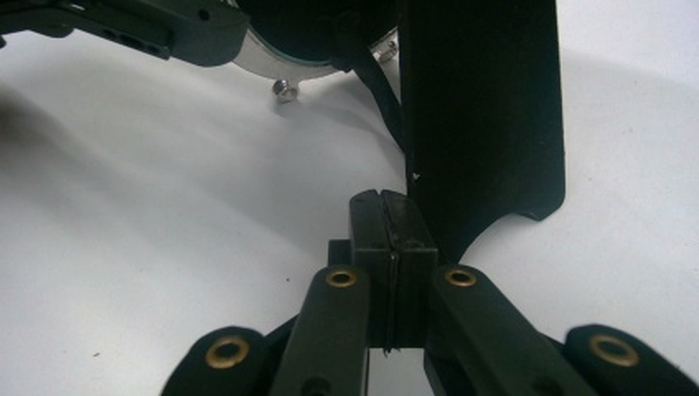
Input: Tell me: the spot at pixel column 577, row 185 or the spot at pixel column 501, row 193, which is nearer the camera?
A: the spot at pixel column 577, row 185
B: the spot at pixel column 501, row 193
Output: B: the spot at pixel column 501, row 193
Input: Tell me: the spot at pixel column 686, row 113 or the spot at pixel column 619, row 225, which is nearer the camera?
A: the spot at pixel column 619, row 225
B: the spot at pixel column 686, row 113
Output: A: the spot at pixel column 619, row 225
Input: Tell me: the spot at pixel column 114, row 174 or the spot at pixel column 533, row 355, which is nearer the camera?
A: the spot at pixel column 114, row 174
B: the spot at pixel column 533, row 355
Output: B: the spot at pixel column 533, row 355
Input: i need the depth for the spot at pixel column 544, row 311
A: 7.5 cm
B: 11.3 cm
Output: B: 11.3 cm
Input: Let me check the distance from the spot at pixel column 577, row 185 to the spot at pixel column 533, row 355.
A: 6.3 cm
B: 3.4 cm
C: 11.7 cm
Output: C: 11.7 cm
